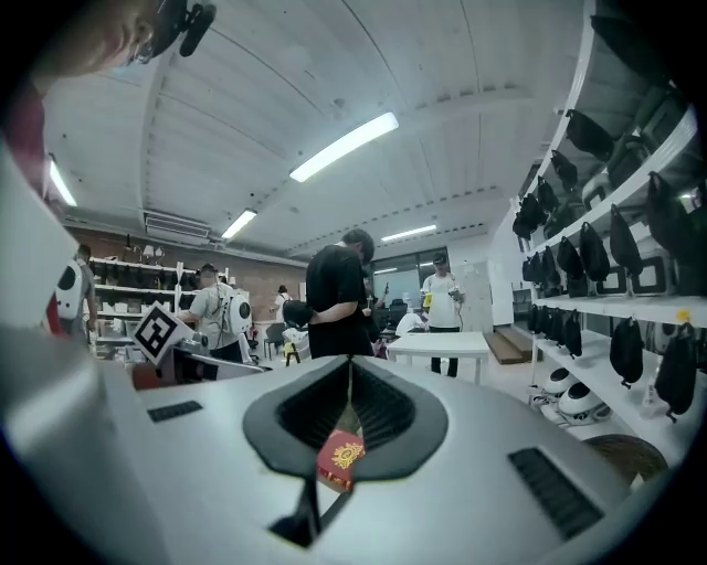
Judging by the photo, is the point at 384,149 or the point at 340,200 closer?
the point at 384,149

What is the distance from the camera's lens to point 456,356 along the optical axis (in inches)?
41.34

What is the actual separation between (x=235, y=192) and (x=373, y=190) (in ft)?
7.231

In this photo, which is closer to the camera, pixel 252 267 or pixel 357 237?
pixel 357 237

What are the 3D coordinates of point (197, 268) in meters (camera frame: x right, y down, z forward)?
(-3.621, -0.158, 3.043)

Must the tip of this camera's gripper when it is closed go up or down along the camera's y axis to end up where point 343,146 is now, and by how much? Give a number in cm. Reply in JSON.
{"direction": "up", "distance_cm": 121.7}

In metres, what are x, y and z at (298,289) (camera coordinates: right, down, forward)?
(-1.781, 0.466, 5.330)

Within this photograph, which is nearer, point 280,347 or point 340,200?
point 340,200

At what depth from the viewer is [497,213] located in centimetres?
293.5

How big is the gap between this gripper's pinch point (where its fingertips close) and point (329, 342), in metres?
0.853

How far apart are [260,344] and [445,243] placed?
17.967 feet

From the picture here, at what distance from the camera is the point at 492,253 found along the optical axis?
3.551 m

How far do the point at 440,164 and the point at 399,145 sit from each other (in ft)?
2.353

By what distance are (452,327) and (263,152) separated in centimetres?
304.9

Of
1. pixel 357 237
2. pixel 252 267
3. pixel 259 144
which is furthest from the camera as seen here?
pixel 252 267

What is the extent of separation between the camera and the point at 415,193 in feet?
8.561

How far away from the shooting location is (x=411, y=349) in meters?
1.256

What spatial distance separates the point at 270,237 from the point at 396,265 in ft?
12.049

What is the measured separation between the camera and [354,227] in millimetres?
3864

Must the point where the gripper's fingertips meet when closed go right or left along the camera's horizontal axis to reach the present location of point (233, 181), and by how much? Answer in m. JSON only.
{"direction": "left", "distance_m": 1.702}

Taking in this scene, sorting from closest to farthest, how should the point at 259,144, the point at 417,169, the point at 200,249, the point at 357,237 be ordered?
the point at 357,237 → the point at 259,144 → the point at 417,169 → the point at 200,249

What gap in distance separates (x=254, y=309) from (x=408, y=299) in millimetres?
4306

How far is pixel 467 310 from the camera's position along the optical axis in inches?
139.88

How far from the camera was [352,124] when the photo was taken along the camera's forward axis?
53.33 inches

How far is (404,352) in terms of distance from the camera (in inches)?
50.26

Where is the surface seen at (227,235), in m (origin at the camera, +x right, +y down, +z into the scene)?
(-2.401, -0.763, 2.698)

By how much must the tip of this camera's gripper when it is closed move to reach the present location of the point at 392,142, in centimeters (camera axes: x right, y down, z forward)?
(46.7, -158.9, 149.5)
